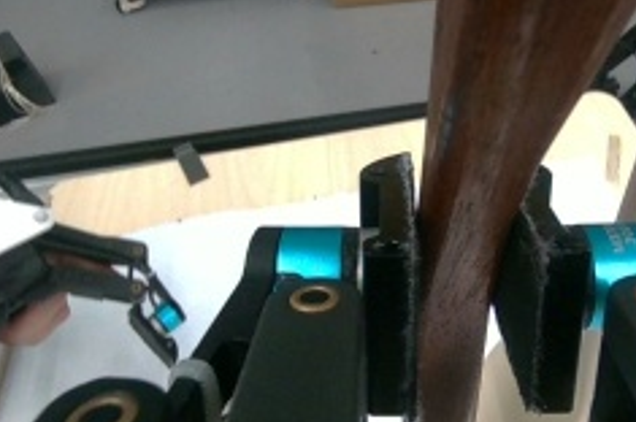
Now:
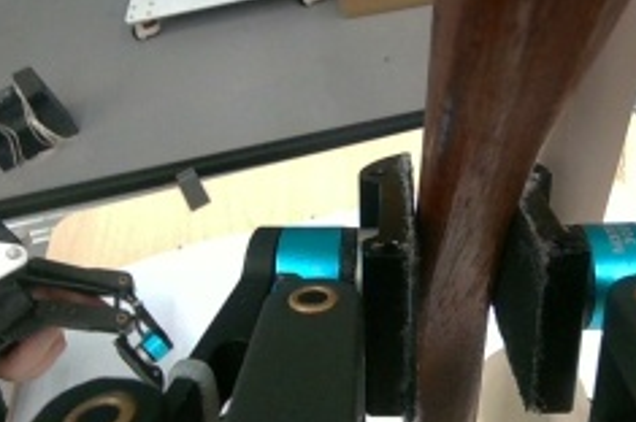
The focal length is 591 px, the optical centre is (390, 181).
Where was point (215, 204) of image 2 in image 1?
[214, 179]
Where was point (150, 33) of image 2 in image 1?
[134, 7]
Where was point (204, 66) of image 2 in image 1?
[189, 44]
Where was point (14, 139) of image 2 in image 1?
out of view
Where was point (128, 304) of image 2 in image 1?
[142, 274]
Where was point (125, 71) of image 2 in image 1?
[107, 44]
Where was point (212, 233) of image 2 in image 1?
[211, 208]
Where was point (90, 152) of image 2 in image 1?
[68, 123]
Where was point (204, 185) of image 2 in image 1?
[203, 160]
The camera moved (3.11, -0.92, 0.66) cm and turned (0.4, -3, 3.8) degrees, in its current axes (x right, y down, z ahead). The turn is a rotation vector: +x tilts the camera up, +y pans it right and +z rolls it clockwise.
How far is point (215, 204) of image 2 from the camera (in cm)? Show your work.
Match in image 1: (214, 179)
Lens distortion: small
Corrected for the turn = (214, 179) rotated by (-0.4, 3, -3.8) degrees = (248, 194)
Shift in x = 248 - 215 = 33 px
Pixels from centre = 248 - 390 = -142 px
Depth = (focal length · move right - pixels from centre · move ahead) / shift = (591 · 3.11 - (-142) · 0.66) / 33 = (1838.01 - (-93.72)) / 33 = 1931.73 / 33 = 58.5 cm
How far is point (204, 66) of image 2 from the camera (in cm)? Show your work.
Match in image 1: (189, 44)
Lens distortion: small
Corrected for the turn = (189, 44) rotated by (-0.4, 3, -3.8) degrees = (215, 63)
Shift in x = 215 - 204 = 11 px
Pixels from centre = 215 - 390 = -175 px
Depth = (focal length · move right - pixels from centre · move ahead) / shift = (591 · 3.11 - (-175) · 0.66) / 11 = (1838.01 - (-115.5)) / 11 = 1953.51 / 11 = 177.6 cm
